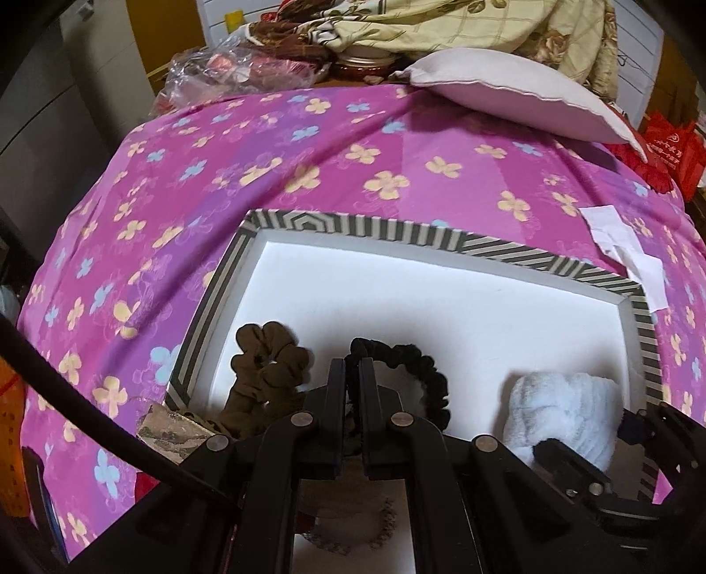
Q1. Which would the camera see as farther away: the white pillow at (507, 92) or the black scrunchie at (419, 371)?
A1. white pillow

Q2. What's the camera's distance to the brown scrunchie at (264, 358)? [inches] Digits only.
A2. 5.5

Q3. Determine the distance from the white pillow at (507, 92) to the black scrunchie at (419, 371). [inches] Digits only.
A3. 12.5

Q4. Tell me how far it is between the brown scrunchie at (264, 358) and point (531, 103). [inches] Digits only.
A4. 15.4

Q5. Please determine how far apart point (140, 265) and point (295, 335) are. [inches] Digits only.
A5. 7.3

